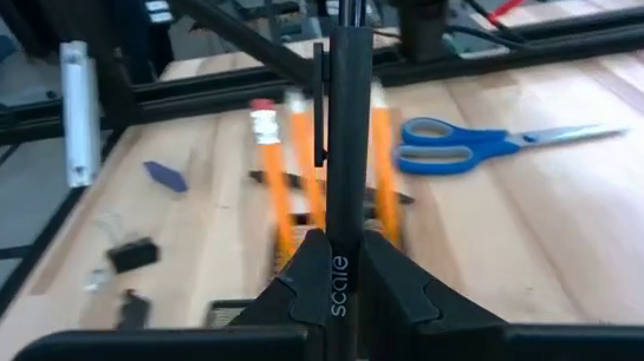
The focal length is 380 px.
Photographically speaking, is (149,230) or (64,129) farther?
(64,129)

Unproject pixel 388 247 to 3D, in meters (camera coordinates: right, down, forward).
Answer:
(0.016, 0.016, 0.094)

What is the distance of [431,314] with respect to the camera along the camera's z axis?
0.202ft

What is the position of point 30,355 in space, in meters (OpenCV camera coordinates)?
(-0.027, 0.016, 0.035)

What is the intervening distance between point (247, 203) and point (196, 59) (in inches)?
14.05

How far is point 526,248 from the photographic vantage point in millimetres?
247

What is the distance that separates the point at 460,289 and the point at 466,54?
0.286 metres

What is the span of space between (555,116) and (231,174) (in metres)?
0.299

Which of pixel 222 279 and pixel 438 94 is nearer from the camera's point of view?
pixel 222 279

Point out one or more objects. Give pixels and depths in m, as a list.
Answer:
- pen (342, 117): 0.089 m

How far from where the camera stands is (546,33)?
0.446m

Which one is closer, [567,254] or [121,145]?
[567,254]

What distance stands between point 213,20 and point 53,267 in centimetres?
26.6

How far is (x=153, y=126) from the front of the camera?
0.445 meters

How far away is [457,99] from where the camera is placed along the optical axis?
1.295ft

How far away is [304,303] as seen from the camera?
65 mm

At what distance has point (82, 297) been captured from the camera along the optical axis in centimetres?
26.7

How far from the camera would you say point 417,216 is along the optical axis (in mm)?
282
